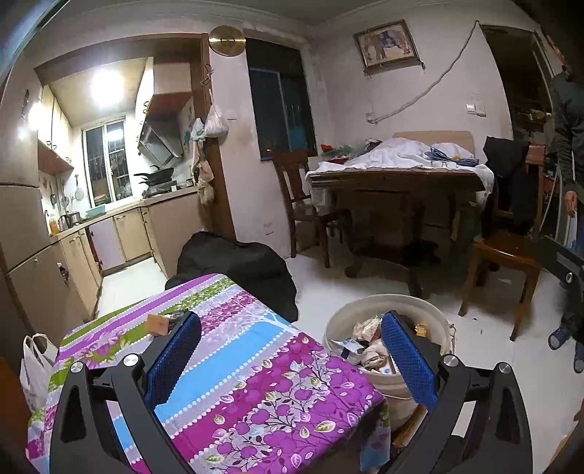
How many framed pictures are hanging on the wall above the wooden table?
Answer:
There is one framed picture.
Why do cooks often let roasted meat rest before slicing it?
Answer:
Resting helps the meat keep more of its juices when it is cut.
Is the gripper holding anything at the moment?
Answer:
No, its blue-padded fingers are open and nothing is gripped between them.
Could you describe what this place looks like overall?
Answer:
It is a lived-in home with white walls, where a wide opening leads to a kitchen with cabinets, a counter and a window. A table with a bright floral and striped cloth fills the foreground, and a round tub full of assorted things sits beside it. Farther back, a wooden table piled with cloth stands between wooden chairs.
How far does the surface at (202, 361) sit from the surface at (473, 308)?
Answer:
~1328 mm
